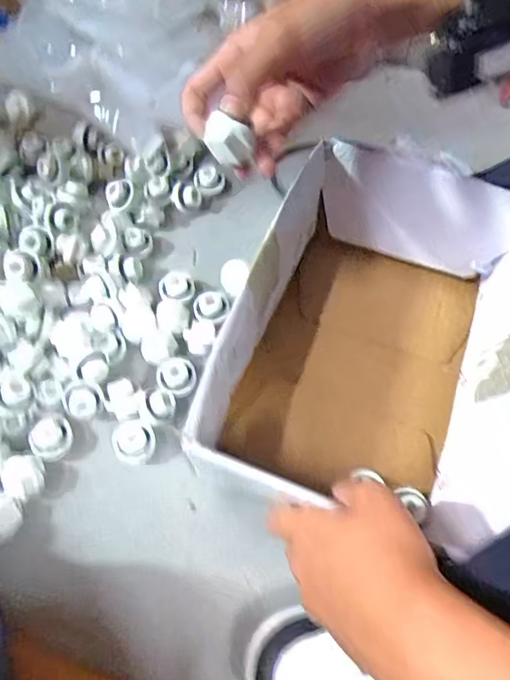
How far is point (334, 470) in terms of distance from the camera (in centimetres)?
38.5

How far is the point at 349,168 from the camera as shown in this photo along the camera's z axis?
403 millimetres

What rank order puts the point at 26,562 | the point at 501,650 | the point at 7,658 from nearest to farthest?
the point at 501,650, the point at 7,658, the point at 26,562

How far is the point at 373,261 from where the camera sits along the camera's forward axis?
0.48 metres

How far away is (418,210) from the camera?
0.42 m

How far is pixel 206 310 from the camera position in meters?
0.43

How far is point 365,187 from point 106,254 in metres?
0.25

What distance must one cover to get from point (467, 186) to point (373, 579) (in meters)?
0.32

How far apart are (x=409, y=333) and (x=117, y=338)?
0.881ft

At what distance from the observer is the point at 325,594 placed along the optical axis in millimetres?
229

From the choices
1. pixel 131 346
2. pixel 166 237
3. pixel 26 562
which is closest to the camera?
pixel 26 562

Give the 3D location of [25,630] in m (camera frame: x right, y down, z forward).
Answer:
(-0.158, 0.201, 0.328)

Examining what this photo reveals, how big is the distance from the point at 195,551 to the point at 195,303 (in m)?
0.21

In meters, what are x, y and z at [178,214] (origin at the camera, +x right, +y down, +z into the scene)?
(-0.082, -0.133, 0.506)

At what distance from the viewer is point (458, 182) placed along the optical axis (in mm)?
393

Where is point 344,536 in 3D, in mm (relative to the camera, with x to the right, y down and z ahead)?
(45, 98, 236)

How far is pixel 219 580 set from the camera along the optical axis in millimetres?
360

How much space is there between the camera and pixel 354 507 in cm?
25.0

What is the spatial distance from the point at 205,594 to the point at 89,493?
12.0 cm

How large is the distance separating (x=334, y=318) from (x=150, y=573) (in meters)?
0.27

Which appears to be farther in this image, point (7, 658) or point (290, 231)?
point (290, 231)

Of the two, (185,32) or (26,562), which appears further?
(185,32)

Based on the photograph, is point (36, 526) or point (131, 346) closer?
point (36, 526)
